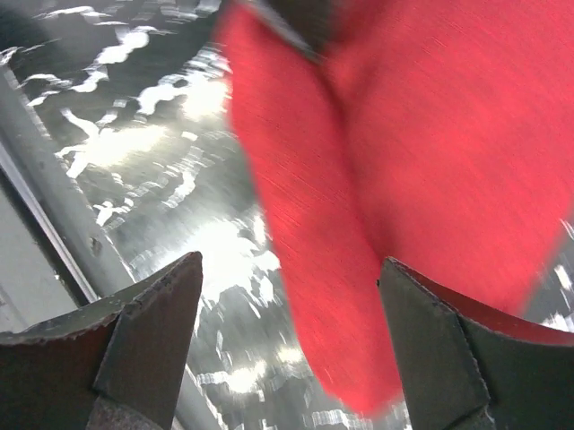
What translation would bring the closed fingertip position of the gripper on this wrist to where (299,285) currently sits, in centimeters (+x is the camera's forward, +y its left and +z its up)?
(5.1, -0.7, -1.9)

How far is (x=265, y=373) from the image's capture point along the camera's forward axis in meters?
0.24

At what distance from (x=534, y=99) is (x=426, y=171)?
0.07 metres

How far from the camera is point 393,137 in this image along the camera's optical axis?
212 mm

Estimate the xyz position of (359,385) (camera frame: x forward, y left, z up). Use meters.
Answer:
(0.202, -0.040, -0.097)

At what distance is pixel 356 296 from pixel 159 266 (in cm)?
12.9

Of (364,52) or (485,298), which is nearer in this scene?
(364,52)

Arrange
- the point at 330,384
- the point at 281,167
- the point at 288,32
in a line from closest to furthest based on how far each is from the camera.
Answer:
the point at 288,32
the point at 281,167
the point at 330,384

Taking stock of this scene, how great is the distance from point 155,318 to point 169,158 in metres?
0.14

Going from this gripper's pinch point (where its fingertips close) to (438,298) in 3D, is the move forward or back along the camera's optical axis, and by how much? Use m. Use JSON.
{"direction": "back", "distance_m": 0.054}

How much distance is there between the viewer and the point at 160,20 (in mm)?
204

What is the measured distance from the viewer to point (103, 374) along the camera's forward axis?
7.4 cm

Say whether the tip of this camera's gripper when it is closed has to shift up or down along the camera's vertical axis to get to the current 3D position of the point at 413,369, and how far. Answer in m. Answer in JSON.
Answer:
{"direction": "down", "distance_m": 0.027}

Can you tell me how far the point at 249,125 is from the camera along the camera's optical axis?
0.18 m

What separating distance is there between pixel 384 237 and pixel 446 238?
40 millimetres

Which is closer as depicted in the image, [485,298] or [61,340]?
[61,340]

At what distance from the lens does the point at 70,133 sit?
21.7 centimetres

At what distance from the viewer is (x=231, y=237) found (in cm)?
22.7

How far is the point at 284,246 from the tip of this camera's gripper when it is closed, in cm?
4.6

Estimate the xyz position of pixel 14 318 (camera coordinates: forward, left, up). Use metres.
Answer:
(0.237, 0.189, -0.068)

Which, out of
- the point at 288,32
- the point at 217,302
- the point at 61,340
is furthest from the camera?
the point at 217,302

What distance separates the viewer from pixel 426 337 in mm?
96

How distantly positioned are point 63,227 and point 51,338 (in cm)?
19.9

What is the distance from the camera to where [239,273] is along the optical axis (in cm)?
23.1

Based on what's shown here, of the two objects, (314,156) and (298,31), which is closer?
(298,31)

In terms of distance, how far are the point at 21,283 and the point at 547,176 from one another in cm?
34.9

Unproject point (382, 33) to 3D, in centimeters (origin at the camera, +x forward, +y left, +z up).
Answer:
(19.4, -5.1, 10.4)
